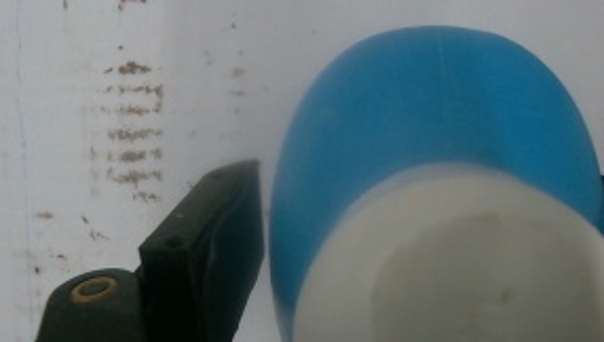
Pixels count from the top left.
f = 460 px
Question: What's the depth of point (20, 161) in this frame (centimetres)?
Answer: 26.2 centimetres

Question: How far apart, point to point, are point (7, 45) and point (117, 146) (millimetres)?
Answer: 77 millimetres

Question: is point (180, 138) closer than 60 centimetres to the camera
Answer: yes

